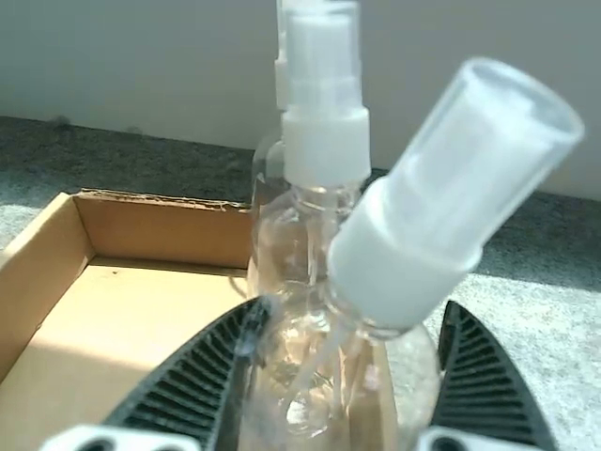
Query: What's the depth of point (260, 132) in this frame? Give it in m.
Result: It's 0.344 m away.
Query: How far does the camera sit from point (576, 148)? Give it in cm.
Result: I'd estimate 31.3 cm.
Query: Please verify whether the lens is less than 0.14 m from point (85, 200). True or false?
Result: false
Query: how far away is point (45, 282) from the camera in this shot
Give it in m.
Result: I'd say 0.194 m.
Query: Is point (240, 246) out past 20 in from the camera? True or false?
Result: false
